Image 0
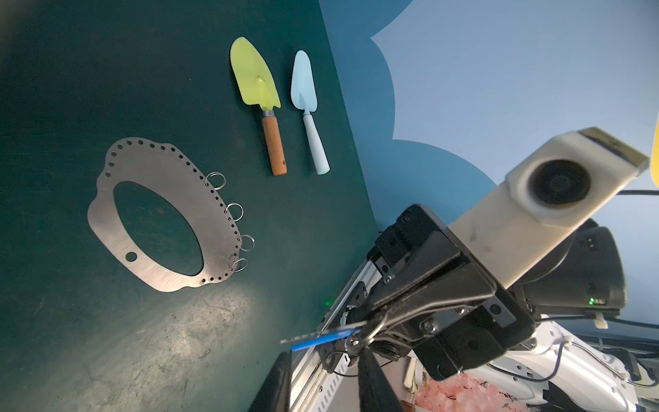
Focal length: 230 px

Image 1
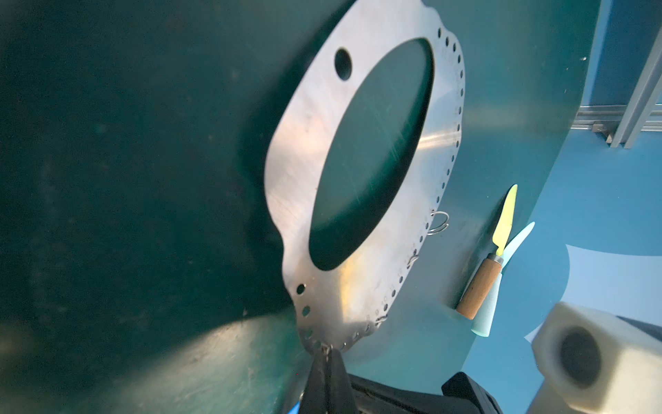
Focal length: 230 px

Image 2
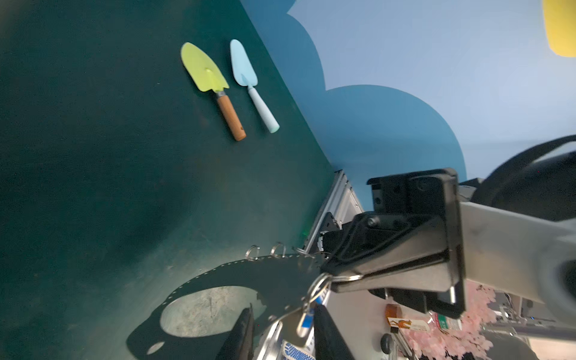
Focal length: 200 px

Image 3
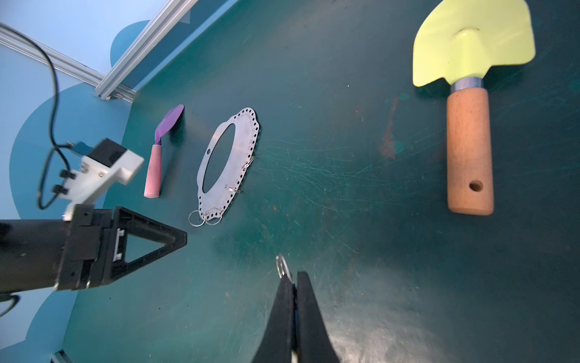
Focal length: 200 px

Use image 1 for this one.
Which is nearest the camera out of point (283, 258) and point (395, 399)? point (283, 258)
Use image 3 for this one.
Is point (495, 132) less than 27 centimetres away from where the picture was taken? yes
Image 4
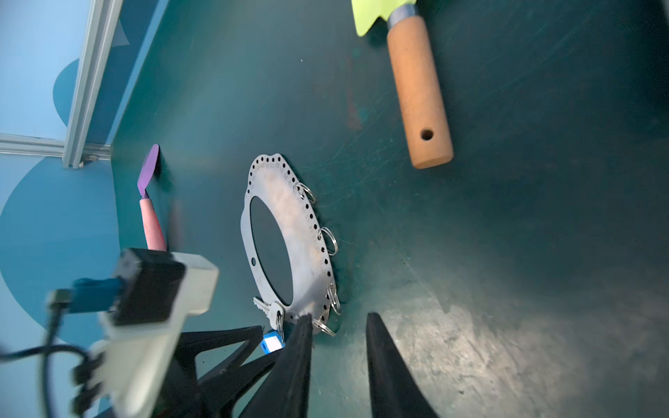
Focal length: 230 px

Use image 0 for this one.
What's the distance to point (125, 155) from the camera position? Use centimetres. About 22.4 centimetres.
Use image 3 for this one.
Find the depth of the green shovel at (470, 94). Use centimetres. Roughly 13.7 centimetres from the viewpoint.
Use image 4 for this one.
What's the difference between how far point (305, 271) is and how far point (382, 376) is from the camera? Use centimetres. Point (305, 271) is farther by 14.7 centimetres.
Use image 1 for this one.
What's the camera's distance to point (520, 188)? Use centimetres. About 35.0 centimetres from the camera.
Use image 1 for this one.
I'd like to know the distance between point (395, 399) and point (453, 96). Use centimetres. Looks like 16.2 centimetres.
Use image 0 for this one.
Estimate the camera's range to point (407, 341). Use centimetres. About 16.5 centimetres.
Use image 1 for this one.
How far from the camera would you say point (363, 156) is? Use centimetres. Around 10.8 centimetres.
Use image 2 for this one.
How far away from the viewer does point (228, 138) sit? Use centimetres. Looks like 39.6 centimetres.
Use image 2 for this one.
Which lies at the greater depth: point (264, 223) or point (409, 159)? Point (409, 159), I'd say.
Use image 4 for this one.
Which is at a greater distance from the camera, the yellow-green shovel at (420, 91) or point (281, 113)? That would be point (281, 113).
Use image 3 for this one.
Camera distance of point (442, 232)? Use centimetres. I'd estimate 14.6 centimetres.
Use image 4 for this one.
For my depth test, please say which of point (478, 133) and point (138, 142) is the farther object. Point (138, 142).
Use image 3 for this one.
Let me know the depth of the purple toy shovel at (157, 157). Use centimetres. I'd say 41.6 centimetres.
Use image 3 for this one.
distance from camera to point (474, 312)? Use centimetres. Roughly 12.6 centimetres.
